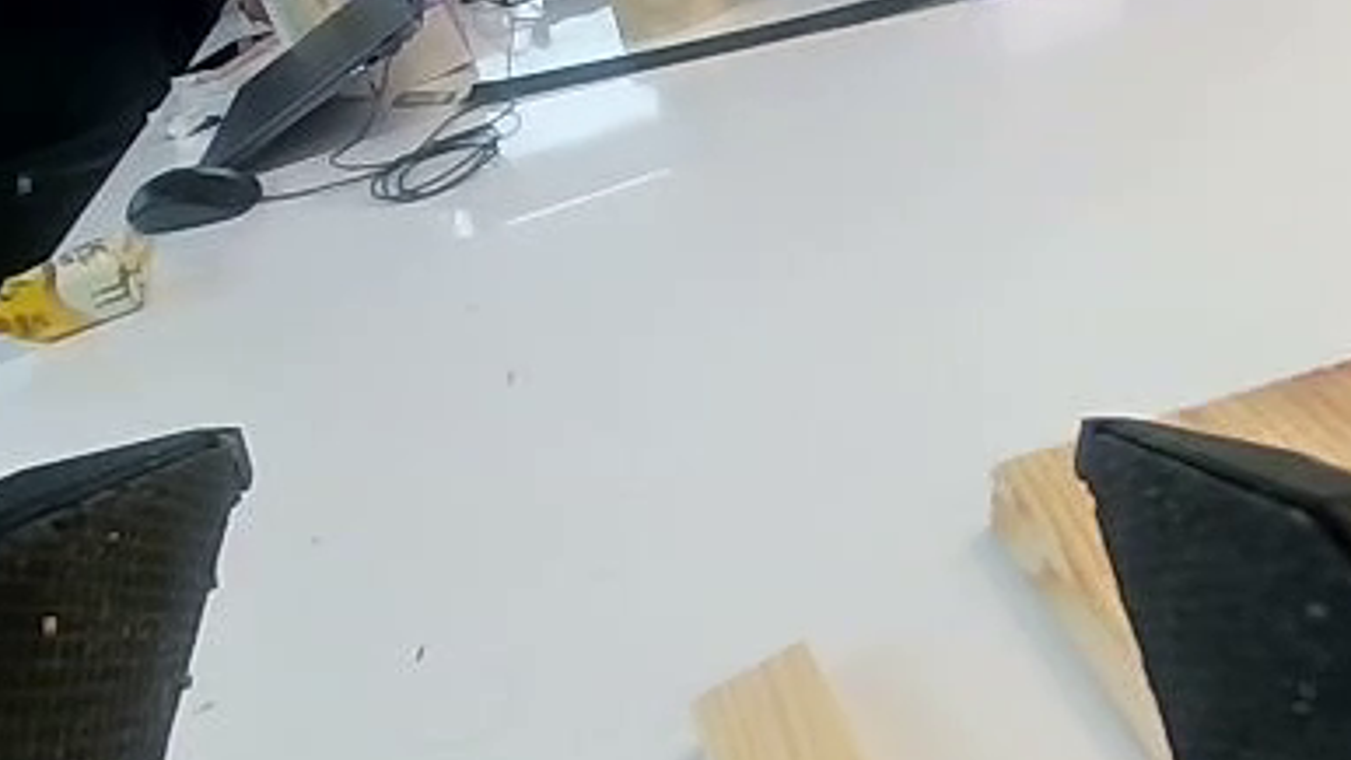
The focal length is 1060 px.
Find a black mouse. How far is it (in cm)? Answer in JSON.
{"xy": [183, 201], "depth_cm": 77.4}
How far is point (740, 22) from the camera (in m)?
0.848
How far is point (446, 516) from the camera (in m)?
0.402
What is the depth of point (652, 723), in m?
0.297
